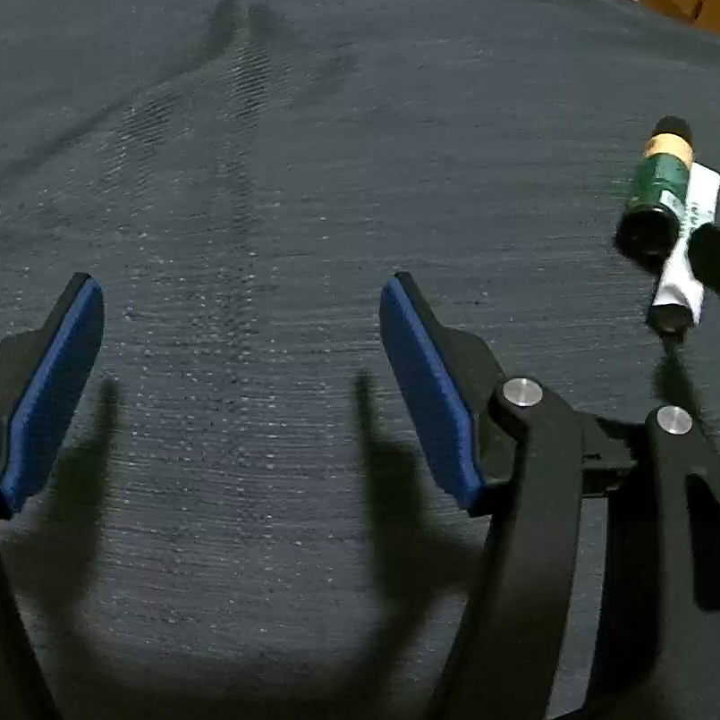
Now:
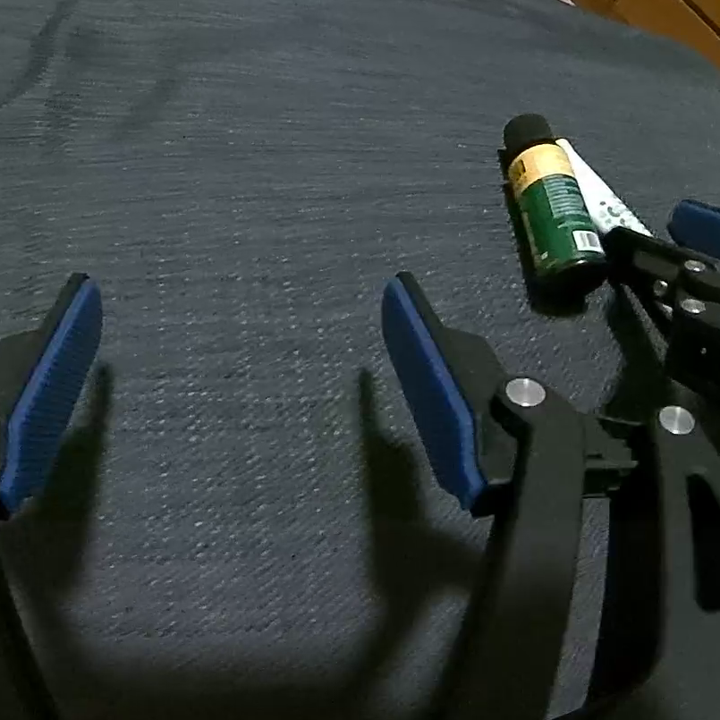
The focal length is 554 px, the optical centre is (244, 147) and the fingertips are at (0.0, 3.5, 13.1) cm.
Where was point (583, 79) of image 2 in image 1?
[672, 82]
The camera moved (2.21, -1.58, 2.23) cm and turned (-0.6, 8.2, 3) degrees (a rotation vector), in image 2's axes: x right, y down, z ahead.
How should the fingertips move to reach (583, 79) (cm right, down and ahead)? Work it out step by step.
In image 1: (672, 82)
Lens distortion: too large to triangulate
Depth ≈ 23.4 cm
Right of the camera ≈ 16.7 cm
Down from the camera ≈ -3.3 cm
Offset = (right, down, depth) − fingertips = (16.7, -3.3, 23.4) − (0.0, 3.5, 13.1) = (16.7, -6.8, 10.3) cm
Between the fingers? no
